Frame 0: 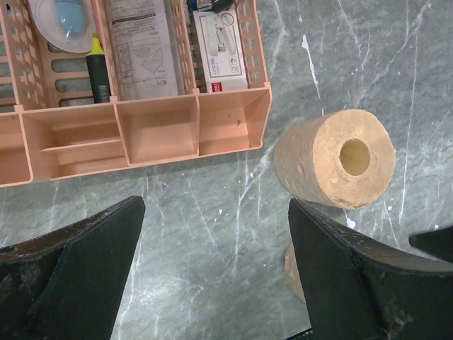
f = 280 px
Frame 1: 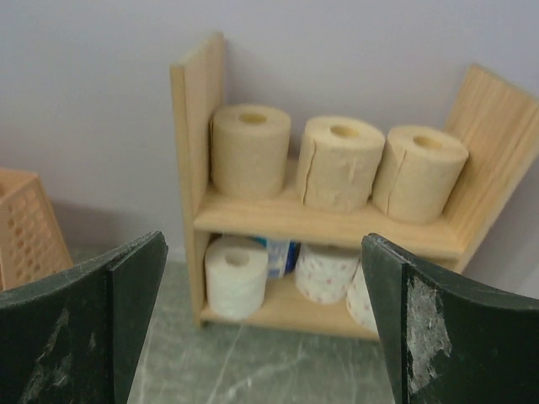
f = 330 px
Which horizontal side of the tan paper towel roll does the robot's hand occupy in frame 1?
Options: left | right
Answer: left
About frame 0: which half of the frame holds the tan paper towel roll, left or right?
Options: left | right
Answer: right
